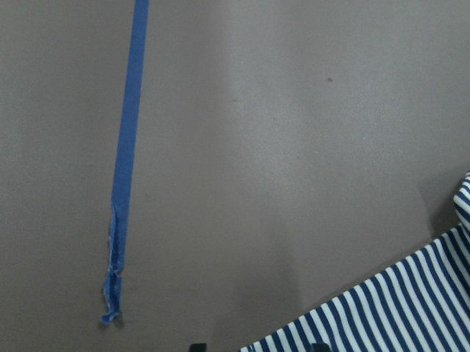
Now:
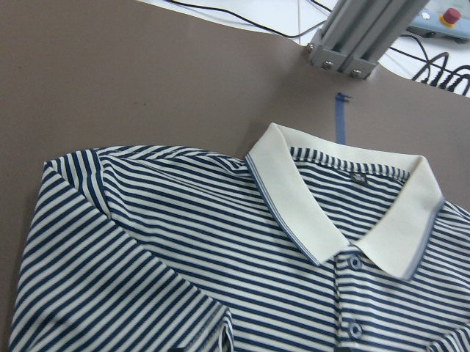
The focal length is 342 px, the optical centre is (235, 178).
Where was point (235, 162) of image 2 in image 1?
out of view
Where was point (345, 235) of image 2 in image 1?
out of view
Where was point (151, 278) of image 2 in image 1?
out of view
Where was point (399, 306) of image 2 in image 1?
out of view
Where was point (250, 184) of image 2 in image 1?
out of view
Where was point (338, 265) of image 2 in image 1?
out of view
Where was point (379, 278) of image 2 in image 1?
out of view
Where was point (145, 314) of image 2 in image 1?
out of view
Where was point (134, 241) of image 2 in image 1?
out of view
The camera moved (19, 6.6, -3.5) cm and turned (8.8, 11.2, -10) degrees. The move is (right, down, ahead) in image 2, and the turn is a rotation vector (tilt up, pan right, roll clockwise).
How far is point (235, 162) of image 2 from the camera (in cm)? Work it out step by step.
Same point in image 1: out of view, so can't triangulate
Depth by eye ≈ 27.0 cm
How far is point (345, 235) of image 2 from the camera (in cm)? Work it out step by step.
Same point in image 1: out of view, so can't triangulate
Depth by eye ≈ 27.7 cm
